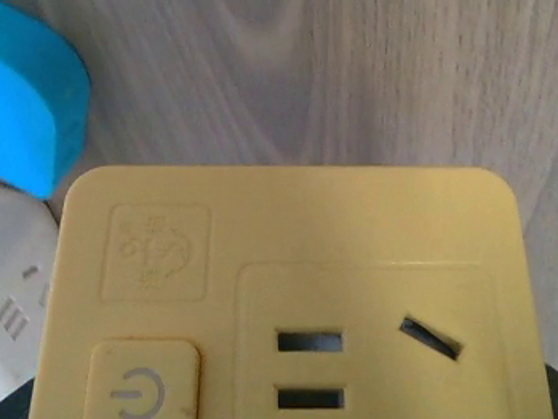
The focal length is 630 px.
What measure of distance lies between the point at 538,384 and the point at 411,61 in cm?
6.7

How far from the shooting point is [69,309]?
7.4 centimetres

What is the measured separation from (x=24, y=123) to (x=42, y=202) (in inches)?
2.56

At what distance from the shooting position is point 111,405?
0.225 feet

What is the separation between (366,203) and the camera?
7.9 cm

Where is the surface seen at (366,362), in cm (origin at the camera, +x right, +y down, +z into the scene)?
(1.0, 1.7, 7.2)

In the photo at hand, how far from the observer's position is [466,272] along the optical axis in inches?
3.00

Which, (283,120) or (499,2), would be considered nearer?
(499,2)

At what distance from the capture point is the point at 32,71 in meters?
0.14

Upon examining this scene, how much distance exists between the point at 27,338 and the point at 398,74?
0.16 meters

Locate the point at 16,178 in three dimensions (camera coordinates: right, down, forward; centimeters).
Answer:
(-7.2, -0.9, 17.4)

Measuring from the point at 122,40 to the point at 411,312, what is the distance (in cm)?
9.9

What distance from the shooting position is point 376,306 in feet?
0.24

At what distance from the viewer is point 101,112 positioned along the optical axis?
165mm

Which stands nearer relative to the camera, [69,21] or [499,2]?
[499,2]

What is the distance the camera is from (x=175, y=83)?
0.481 feet

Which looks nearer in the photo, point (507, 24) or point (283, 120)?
point (507, 24)

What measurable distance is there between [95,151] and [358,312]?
12.6cm

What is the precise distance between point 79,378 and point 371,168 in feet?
0.14

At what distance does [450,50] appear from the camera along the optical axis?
0.373ft

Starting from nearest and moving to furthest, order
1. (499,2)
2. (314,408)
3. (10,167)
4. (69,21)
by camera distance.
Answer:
(314,408), (499,2), (69,21), (10,167)

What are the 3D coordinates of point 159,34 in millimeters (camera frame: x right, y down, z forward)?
(-26, -38, 136)

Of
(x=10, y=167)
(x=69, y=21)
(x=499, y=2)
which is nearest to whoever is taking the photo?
(x=499, y=2)
